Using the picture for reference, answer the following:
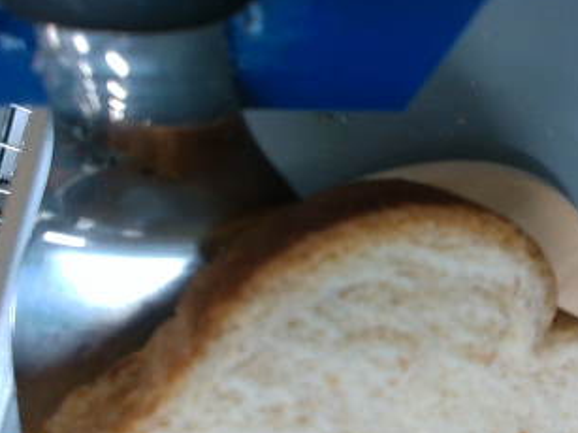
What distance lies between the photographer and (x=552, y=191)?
0.503ft

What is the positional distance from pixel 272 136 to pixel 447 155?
0.051 metres

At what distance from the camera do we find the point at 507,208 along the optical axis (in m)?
0.153

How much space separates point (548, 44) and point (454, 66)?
0.027 metres

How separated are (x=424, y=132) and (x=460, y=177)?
0.74 inches

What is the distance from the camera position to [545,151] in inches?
6.61

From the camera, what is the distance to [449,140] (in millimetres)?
160

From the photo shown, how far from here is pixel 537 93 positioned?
15.9 centimetres

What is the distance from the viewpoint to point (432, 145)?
0.525 feet

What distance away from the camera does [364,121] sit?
153 millimetres

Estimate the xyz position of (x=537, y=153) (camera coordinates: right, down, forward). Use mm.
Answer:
(72, -18, 168)

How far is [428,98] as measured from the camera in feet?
0.506

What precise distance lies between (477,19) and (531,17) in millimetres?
15

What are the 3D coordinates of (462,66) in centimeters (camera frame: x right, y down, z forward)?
(4.6, -4.0, 15.2)

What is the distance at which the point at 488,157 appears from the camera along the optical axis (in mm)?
165

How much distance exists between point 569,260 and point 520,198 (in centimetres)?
2.8

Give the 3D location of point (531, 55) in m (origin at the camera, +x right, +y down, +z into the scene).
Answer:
(0.065, -0.043, 0.154)

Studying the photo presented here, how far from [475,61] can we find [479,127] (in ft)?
0.061
